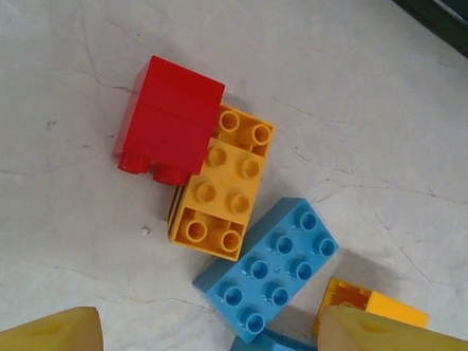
Query: If the photo were rotated 90 degrees clockwise, which would be further left: the glossy red brick near (170, 118) or the yellow-orange studded brick near (221, 182)?
Result: The yellow-orange studded brick.
Query: If the picture were gradually cropped from its left side, which of the light blue studded brick near (270, 266) or the glossy red brick near (170, 118) would survive longer?
Result: The light blue studded brick.
Query: Suppose the glossy red brick near (170, 118) is rotated so it points at the light blue studded brick near (270, 266). Does it then point right or left in the camera's view?
Result: Right.
